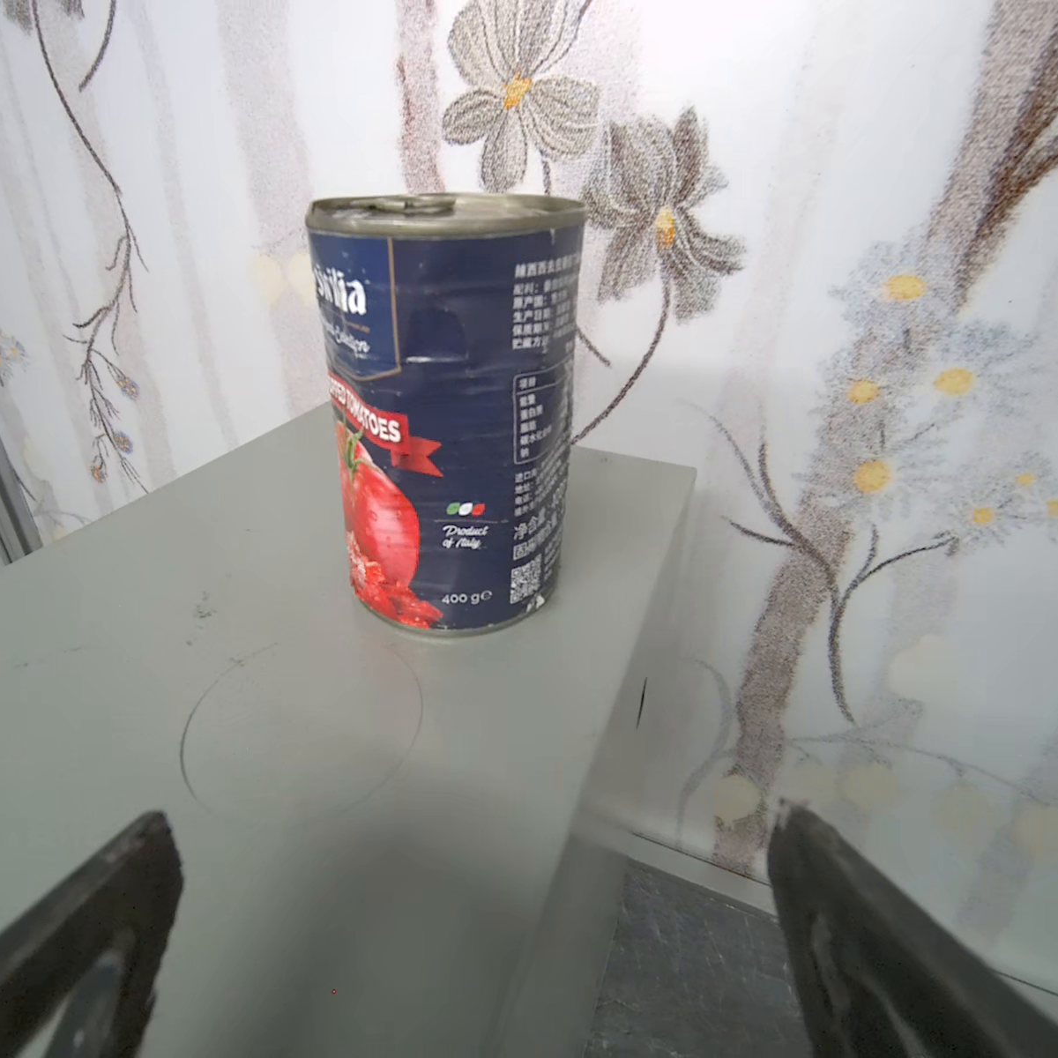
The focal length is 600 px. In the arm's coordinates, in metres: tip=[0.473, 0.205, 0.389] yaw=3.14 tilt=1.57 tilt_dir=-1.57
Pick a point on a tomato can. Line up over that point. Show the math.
Tomato can: at (447, 413)
Where the gripper would land: (470, 957)
Gap right in the image ≈ -0.004 m
Gap up in the image ≈ 0.082 m
Image right, in the arm's axes = (cos(yaw), sin(yaw)) = (cos(3.14), sin(3.14)) = (-1.000, 0.002)
Image up, in the arm's axes = (-sin(yaw), cos(yaw)) = (-0.002, -1.000)
Move = gap right × image right + gap up × image up = -0.004 × (-1.000, 0.002) + 0.082 × (-0.002, -1.000) = (0.004, -0.082) m
Goal = tip + move = (0.473, 0.205) + (0.004, -0.082) = (0.477, 0.123) m
Length of the move = √(0.004² + (-0.082)²) = 0.082 m
Already lined up (within 0.02 m)? 0.082 ≥ 0.02, so no
